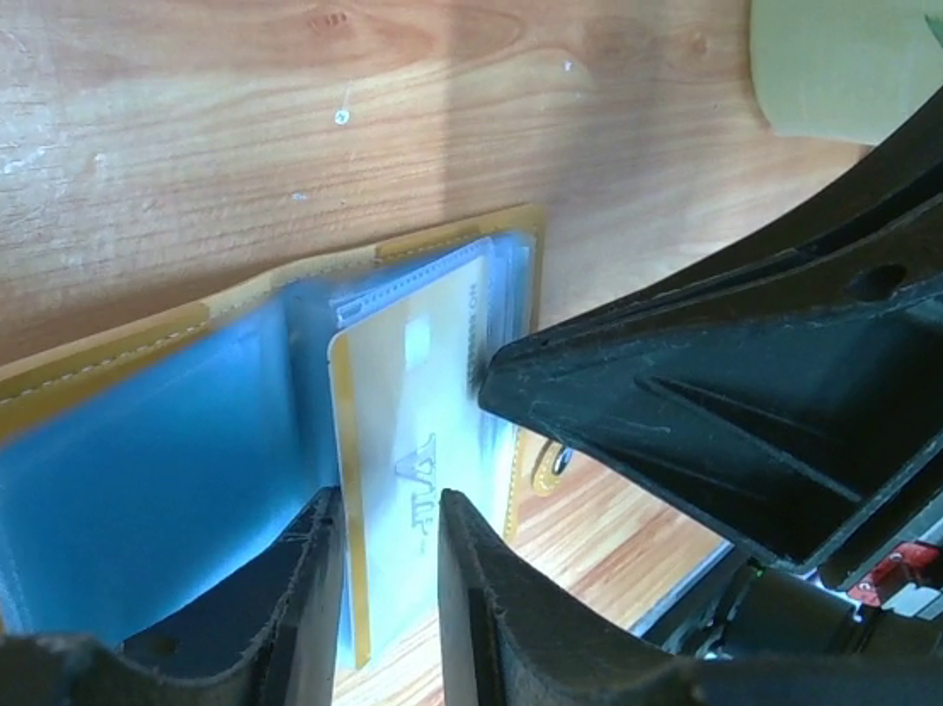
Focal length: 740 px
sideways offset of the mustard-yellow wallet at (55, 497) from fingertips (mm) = left by 52
